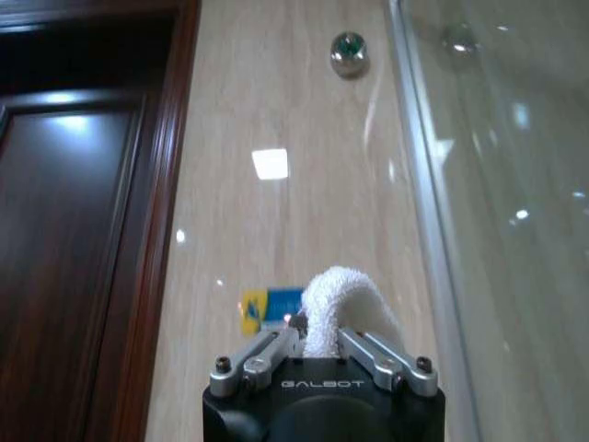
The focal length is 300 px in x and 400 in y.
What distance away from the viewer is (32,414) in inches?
21.23

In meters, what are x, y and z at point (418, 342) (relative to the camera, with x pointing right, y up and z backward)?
(0.171, -0.128, -0.432)

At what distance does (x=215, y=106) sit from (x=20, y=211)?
458 millimetres

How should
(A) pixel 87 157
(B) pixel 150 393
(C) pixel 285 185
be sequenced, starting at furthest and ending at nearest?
1. (A) pixel 87 157
2. (C) pixel 285 185
3. (B) pixel 150 393

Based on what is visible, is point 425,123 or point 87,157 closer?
point 425,123

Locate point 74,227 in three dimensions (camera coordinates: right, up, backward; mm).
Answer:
(-461, -8, -609)

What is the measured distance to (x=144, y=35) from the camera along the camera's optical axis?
659 mm

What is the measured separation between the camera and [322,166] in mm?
538

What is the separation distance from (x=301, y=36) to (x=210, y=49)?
0.651ft

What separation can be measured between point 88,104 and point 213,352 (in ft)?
1.689

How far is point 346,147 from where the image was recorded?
1.773ft

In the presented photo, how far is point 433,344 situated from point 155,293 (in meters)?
0.418

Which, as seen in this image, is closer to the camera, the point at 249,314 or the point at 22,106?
the point at 249,314

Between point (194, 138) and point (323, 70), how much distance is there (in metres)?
0.269

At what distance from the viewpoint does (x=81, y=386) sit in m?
0.535

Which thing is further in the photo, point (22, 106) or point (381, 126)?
point (22, 106)

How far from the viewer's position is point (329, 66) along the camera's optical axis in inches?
23.23

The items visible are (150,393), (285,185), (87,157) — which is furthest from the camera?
(87,157)

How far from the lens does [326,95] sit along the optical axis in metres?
0.575

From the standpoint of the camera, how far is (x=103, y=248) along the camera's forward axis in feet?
1.929

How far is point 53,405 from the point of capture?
536mm

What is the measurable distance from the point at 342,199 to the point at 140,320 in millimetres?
350

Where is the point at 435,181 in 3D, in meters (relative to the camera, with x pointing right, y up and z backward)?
(0.211, 0.048, -0.466)
